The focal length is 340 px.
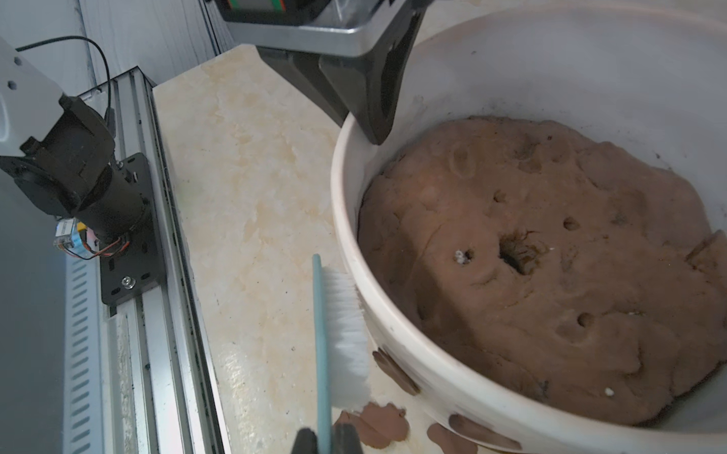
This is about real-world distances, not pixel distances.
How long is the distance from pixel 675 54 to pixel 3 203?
706 millimetres

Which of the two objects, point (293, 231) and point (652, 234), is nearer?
point (652, 234)

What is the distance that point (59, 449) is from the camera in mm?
268

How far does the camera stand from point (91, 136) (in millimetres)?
289

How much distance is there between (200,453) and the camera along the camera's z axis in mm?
261

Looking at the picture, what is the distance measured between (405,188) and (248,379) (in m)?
0.206

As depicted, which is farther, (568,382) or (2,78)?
(2,78)

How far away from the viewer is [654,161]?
0.707 feet

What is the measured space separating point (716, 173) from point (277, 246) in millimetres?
306

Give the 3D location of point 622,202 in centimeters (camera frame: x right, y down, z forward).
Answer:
(13.1, -1.2, 19.6)

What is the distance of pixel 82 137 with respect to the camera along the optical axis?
0.282 meters

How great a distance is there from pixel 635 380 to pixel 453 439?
0.136 meters

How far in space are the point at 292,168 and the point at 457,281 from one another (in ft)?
0.865

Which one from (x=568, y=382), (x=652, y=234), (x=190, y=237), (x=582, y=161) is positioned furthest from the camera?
(x=190, y=237)

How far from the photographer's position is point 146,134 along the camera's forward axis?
455 millimetres

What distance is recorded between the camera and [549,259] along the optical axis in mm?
182

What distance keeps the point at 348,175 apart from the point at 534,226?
0.101m

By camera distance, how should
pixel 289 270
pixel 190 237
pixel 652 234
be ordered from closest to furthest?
pixel 652 234 < pixel 289 270 < pixel 190 237

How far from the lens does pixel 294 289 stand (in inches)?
12.58

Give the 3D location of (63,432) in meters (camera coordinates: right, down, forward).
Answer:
(-0.275, 0.176, 0.274)

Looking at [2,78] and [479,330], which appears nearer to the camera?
[479,330]

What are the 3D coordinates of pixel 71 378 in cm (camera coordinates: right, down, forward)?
(-28.8, 13.9, 29.8)

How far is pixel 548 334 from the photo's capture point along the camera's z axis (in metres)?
0.163
